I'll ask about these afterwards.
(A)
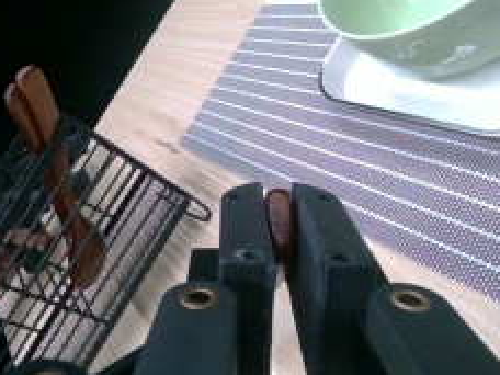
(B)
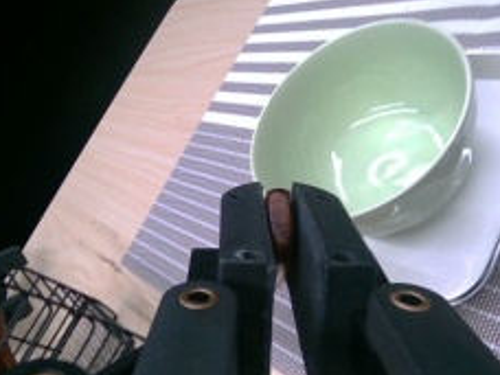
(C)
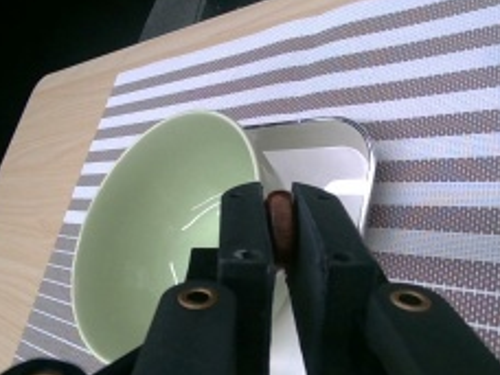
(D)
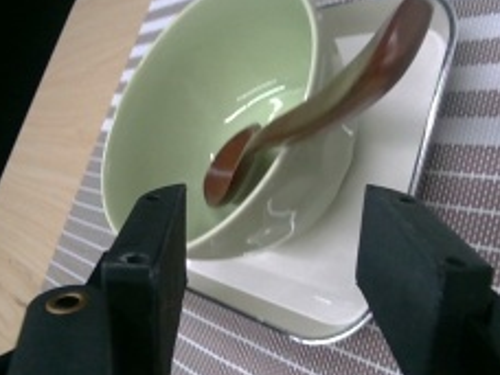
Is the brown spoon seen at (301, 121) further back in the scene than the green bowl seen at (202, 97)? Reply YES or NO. NO
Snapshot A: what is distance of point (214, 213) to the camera 35.7 centimetres
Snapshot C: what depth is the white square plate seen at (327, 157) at 25.3 centimetres
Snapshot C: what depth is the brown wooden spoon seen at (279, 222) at 10.4 centimetres
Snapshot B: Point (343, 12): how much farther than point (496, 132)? 13.6 centimetres
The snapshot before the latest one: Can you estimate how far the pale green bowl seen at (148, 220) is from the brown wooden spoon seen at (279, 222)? 17.7 centimetres
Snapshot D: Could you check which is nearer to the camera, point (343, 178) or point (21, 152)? point (343, 178)
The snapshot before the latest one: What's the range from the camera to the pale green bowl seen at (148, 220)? 26.8 centimetres
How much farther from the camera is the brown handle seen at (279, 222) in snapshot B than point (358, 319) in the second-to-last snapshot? 2.8 centimetres
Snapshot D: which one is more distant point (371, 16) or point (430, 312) point (371, 16)
